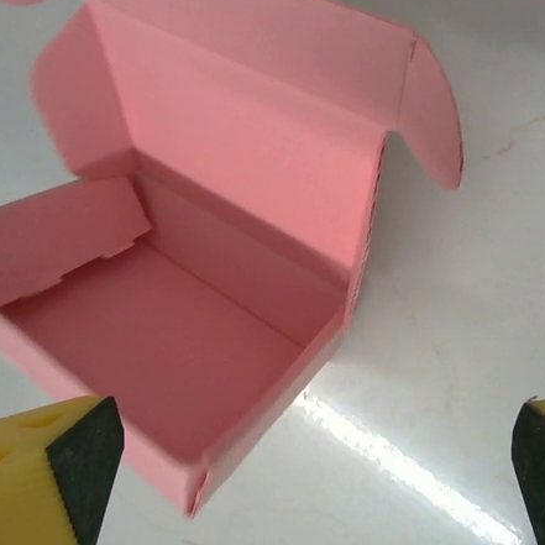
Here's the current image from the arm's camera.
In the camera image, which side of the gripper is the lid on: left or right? Left
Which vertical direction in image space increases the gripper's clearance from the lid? Down
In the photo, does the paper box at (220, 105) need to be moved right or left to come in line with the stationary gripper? Right
